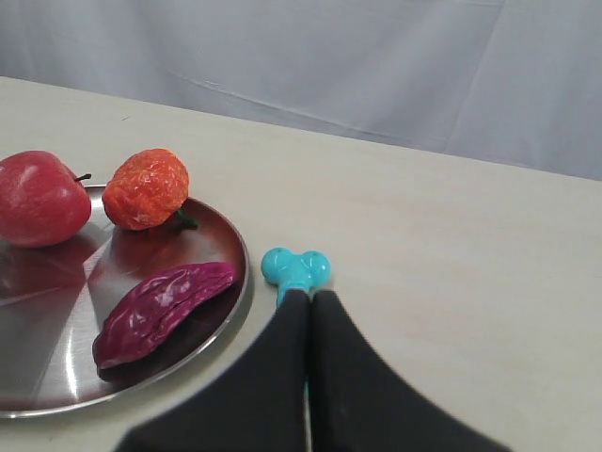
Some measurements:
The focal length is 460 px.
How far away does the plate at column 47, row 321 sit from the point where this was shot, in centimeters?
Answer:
33.9
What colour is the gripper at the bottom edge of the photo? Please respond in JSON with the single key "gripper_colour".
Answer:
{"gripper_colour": "black"}
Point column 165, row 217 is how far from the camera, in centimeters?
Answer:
42.6
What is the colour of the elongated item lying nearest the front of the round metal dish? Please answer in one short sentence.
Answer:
The elongated item is purple.
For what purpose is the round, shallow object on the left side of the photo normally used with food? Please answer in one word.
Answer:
Serving
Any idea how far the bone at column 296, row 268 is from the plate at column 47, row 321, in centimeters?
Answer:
18.8
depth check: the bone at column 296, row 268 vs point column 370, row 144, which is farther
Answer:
point column 370, row 144
